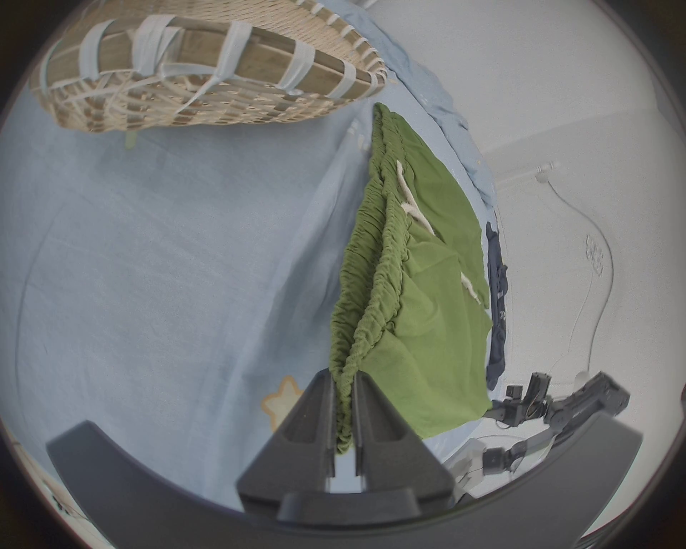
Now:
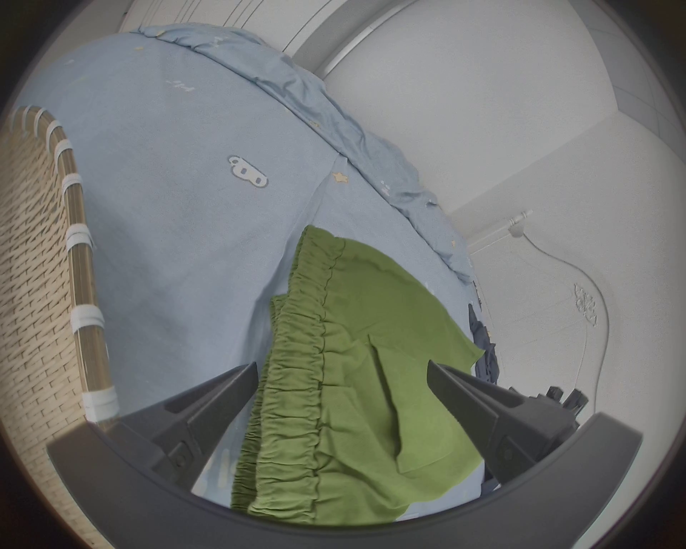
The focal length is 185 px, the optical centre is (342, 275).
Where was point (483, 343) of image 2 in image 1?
[496, 255]
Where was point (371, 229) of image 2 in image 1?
[414, 116]
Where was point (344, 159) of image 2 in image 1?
[393, 73]
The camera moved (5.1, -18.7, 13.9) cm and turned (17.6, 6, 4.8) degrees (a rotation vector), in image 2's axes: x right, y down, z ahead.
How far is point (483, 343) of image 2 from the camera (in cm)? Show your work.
Same point in image 1: (496, 255)
Lens distortion: too large to triangulate
Depth ~ 55.5 cm
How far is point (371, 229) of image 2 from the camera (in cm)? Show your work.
Same point in image 1: (414, 116)
Lens distortion: too large to triangulate
Depth ~ 31.6 cm
